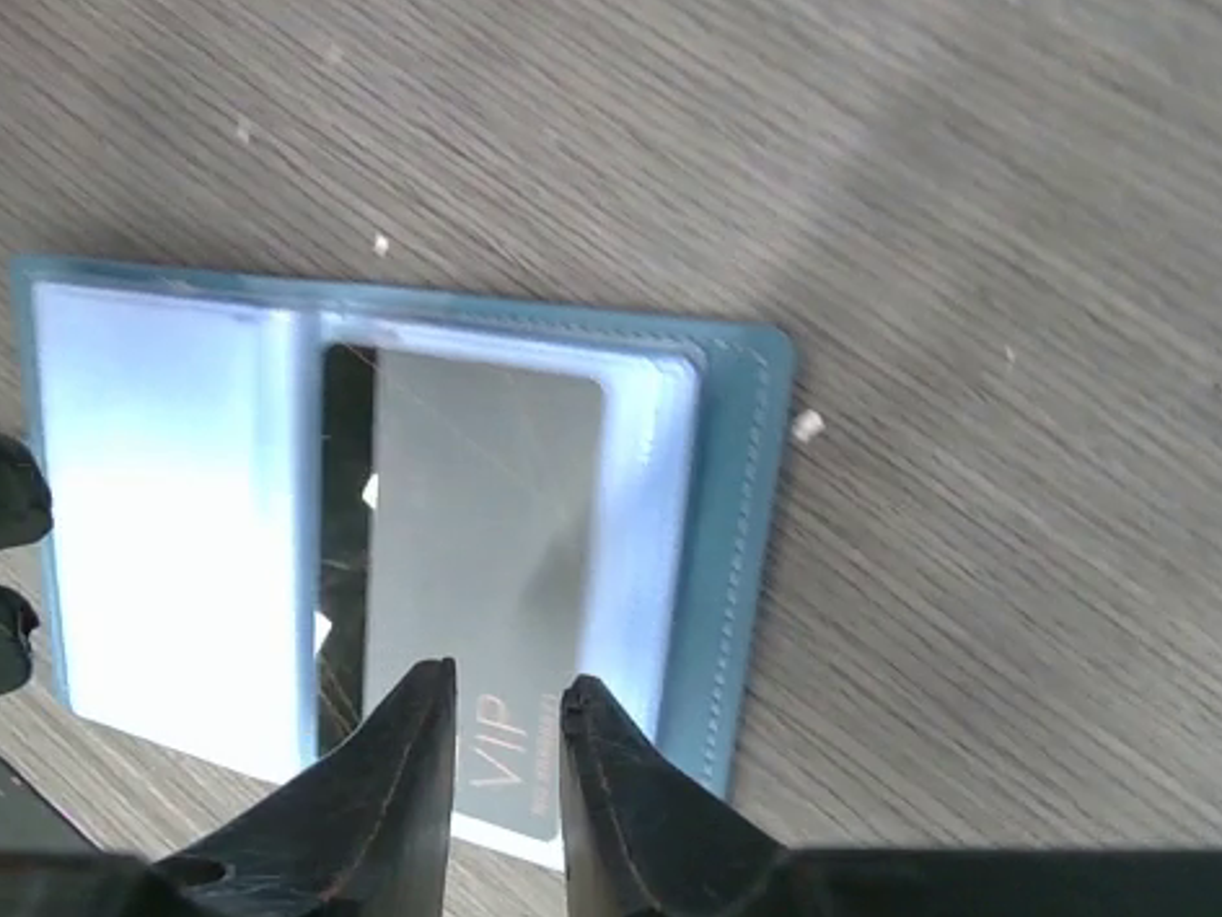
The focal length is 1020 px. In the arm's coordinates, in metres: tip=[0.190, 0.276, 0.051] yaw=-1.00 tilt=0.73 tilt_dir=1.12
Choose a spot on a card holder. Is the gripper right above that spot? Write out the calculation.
Card holder: at (555, 519)
Where the gripper would land: (575, 634)
Offset right in the picture ≈ -0.003 m
Offset up in the picture ≈ 0.019 m
Picture right, in the arm's axes = (cos(yaw), sin(yaw)) = (cos(-1.00), sin(-1.00)) = (0.540, -0.841)
Picture up, in the arm's axes = (-sin(yaw), cos(yaw)) = (0.841, 0.540)
Move = offset right × picture right + offset up × picture up = -0.003 × (0.540, -0.841) + 0.019 × (0.841, 0.540) = (0.014, 0.013) m
New position = tip + move = (0.190, 0.276) + (0.014, 0.013) = (0.204, 0.289) m
Length of the move = √(0.014² + 0.013²) = 0.019 m
Lined up (within 0.02 m)? 0.019 < 0.02, so yes
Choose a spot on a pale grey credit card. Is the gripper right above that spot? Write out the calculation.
Pale grey credit card: at (485, 452)
Where the gripper would land: (575, 634)
Offset right in the picture ≈ -0.017 m
Offset up in the picture ≈ 0.030 m
Picture right, in the arm's axes = (cos(yaw), sin(yaw)) = (cos(-1.00), sin(-1.00)) = (0.540, -0.841)
Picture up, in the arm's axes = (-sin(yaw), cos(yaw)) = (0.841, 0.540)
Move = offset right × picture right + offset up × picture up = -0.017 × (0.540, -0.841) + 0.030 × (0.841, 0.540) = (0.016, 0.030) m
New position = tip + move = (0.190, 0.276) + (0.016, 0.030) = (0.206, 0.306) m
Length of the move = √(0.016² + 0.030²) = 0.034 m
Lined up (within 0.02 m)? 0.034 ≥ 0.02, so no
